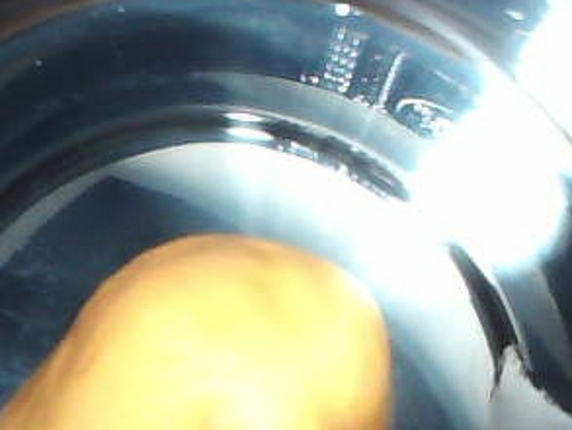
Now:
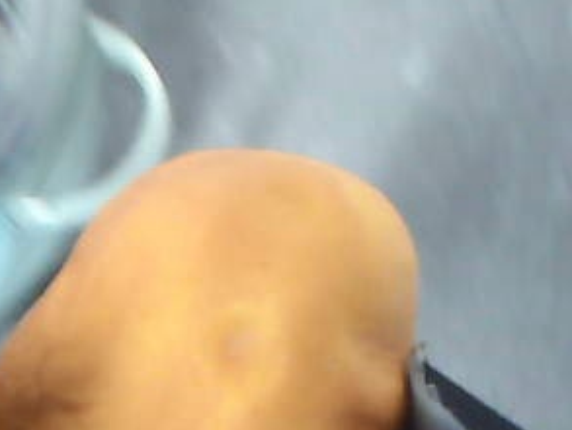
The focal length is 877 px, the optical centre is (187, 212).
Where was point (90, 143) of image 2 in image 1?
out of view
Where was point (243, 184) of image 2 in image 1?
moved
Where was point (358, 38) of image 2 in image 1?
out of view
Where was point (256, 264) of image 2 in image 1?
moved
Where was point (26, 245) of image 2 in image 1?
out of view
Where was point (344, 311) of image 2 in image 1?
moved
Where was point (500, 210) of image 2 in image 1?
out of view
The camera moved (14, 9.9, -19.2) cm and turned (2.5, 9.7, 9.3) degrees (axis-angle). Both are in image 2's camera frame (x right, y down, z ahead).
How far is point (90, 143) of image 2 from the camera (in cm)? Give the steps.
Match in image 1: out of view, so can't triangulate
Depth by eye ≈ 29.6 cm
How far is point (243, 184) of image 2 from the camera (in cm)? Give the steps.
Match in image 1: it moved, so can't triangulate
Depth by eye ≈ 12.0 cm
